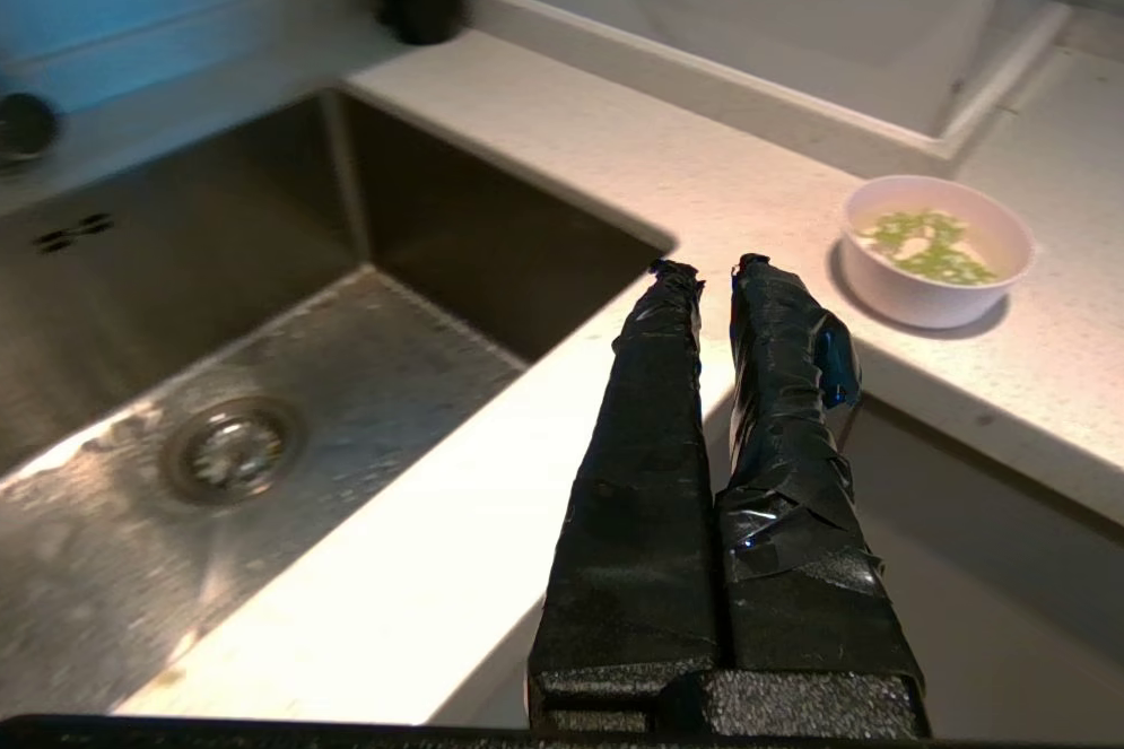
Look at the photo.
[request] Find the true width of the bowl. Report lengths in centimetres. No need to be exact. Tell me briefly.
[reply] A grasp on the bowl requires a jaw opening of about 11 centimeters.
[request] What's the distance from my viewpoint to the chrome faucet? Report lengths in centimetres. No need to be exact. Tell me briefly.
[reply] The camera is separated from the chrome faucet by 47 centimeters.
